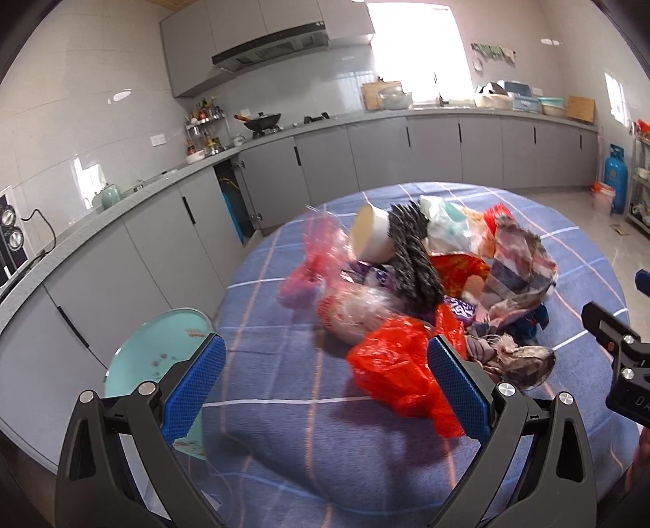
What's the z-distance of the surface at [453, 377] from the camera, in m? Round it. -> Around 0.08 m.
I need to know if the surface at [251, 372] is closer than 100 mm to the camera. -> No.
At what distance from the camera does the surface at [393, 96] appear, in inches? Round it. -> 58 in, roughly.
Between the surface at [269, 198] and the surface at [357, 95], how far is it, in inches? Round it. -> About 48 in.
